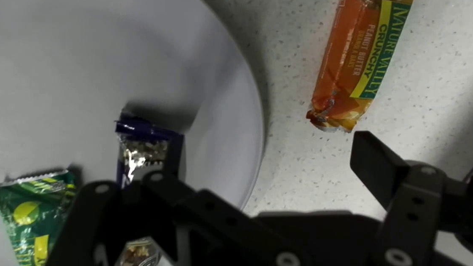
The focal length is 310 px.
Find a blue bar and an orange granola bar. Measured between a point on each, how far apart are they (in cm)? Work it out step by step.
Blue bar: at (144, 147), depth ≈ 20.5 cm
Orange granola bar: at (360, 50), depth ≈ 20.8 cm
Offset across the image ≈ 15.8 cm
Depth offset = 20.8 - 20.5 = 0.3 cm
Distance = √(offset across the image² + depth offset²) = √(15.8² + 0.3²) = 15.8 cm
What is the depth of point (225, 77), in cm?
20.8
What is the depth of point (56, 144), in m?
0.205
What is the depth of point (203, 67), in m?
0.205
